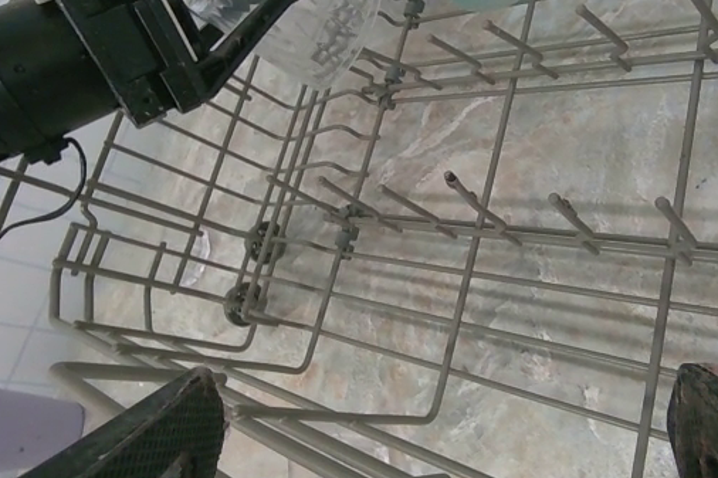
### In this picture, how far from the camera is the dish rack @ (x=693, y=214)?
28.8 cm.

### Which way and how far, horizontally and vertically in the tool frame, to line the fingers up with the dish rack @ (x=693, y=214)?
Right 13.1 cm, then down 6.3 cm.

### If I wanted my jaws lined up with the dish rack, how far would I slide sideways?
Right 13.1 cm.

